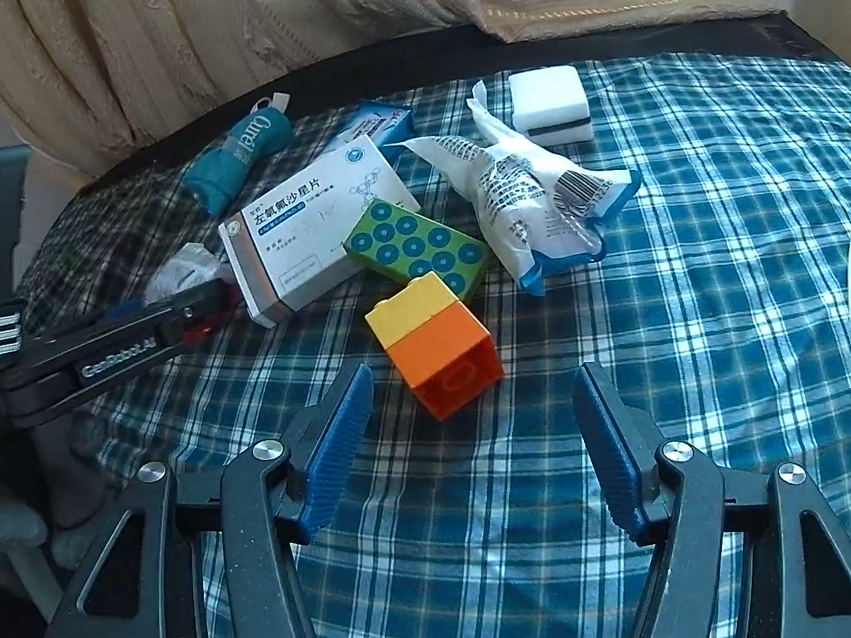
### Reading the image from its top edge downward, does the white block at (550, 97) come before the yellow-on-orange toy brick at (440, 348)?
yes

### Subtracting the camera distance of the yellow-on-orange toy brick at (440, 348) from that of the white block at (550, 97), is the result negative or positive?
positive

### Trimming the picture strip by strip from its bottom, does the yellow-on-orange toy brick at (440, 348) survive longer than the white block at (550, 97)?
no

